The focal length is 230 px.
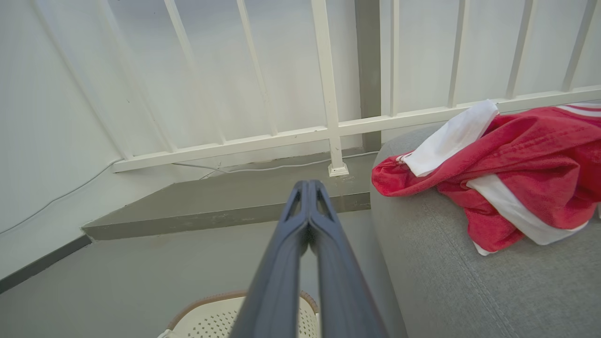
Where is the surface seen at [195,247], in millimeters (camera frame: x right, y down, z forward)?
(-355, 270, 772)

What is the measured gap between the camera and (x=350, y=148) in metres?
1.04

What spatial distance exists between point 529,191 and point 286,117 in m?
0.91

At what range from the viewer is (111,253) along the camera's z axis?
81.9 cm

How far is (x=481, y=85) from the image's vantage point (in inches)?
36.49

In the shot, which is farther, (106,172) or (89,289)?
(106,172)

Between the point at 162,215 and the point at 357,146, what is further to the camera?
the point at 357,146

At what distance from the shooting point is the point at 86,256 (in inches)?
32.68

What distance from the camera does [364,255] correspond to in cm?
63.0

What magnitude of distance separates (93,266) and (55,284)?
0.405 feet

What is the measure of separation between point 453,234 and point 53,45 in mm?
1137

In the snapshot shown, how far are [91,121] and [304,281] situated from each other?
0.91m

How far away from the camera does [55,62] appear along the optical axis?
0.69m

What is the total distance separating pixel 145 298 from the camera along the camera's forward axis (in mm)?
637

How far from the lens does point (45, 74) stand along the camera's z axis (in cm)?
67.9

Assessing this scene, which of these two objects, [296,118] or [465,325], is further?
[296,118]

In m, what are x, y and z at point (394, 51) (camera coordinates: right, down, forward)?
(0.277, -0.342, 0.667)

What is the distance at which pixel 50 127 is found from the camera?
0.72 m

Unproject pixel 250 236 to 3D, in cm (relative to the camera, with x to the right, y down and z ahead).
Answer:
(-16.7, 23.1, 77.0)

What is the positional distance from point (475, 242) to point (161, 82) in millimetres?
1142

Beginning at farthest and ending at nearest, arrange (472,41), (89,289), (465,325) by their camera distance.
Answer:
(472,41), (89,289), (465,325)

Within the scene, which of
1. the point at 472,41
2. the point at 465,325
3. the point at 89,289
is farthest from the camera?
the point at 472,41

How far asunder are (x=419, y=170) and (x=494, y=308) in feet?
0.54
